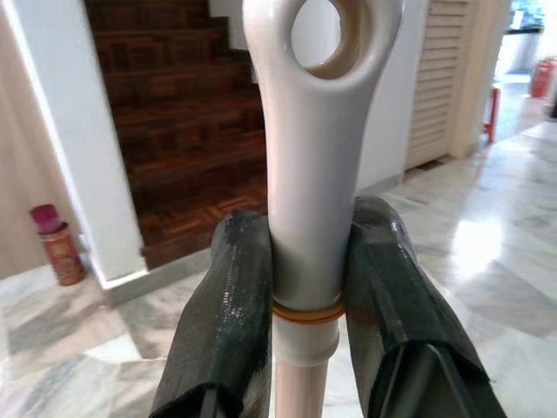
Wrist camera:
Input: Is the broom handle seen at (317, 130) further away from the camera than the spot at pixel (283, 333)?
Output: No.
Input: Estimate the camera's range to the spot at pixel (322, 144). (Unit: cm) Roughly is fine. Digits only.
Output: 7
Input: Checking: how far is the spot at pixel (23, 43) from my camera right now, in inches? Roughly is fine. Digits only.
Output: 33
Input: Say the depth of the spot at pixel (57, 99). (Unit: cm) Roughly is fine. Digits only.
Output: 90
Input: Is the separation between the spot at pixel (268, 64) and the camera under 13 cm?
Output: Yes.
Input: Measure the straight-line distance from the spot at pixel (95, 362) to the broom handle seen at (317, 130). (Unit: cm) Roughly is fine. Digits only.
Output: 116
